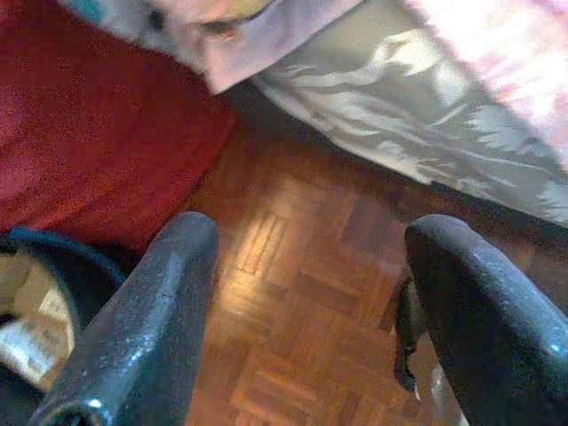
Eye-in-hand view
Depth reading at the point at x=286, y=369? Reply in plain English. It's roughly 669 millimetres from the lens.
How much distance separates the camera from the dark bin? Reply in plain English. The depth is 495 millimetres.
